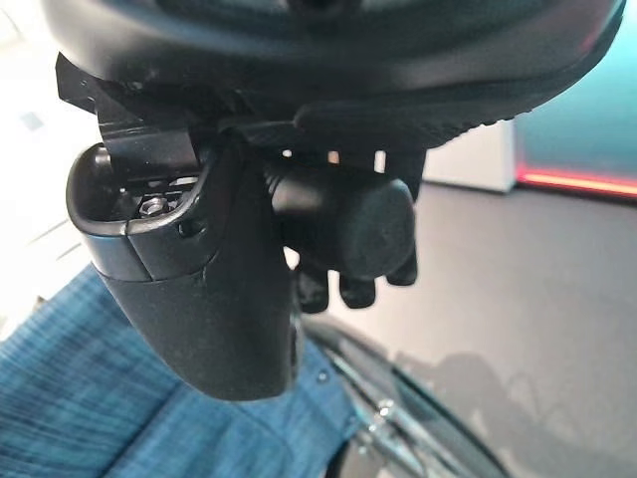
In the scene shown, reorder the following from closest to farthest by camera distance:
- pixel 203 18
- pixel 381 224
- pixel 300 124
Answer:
pixel 203 18
pixel 300 124
pixel 381 224

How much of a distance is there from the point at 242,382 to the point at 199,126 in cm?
7.0

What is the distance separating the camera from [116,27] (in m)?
0.040

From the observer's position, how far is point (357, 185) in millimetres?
90

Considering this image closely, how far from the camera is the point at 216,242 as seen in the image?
64mm

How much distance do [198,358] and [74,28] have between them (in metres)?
0.073

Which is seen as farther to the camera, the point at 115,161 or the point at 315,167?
the point at 315,167

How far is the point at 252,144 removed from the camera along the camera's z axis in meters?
0.076

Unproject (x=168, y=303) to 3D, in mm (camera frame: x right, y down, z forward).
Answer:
(-34, 13, 70)

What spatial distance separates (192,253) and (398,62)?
0.169ft

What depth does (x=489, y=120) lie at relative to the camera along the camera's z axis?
65 millimetres

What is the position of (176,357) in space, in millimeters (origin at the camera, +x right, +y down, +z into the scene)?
(-38, 30, 82)

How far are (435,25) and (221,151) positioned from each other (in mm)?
44

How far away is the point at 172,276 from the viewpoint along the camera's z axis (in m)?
0.065

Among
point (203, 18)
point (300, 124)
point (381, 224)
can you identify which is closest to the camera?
point (203, 18)

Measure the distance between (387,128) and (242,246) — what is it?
1.64 inches

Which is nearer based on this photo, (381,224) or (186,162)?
(186,162)

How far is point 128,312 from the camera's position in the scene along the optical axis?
73 millimetres

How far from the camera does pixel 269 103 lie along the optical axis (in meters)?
0.058

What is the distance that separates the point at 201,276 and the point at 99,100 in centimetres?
3.8

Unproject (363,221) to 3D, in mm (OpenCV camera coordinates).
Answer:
(14, -8, 90)

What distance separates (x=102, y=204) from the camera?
0.064 m
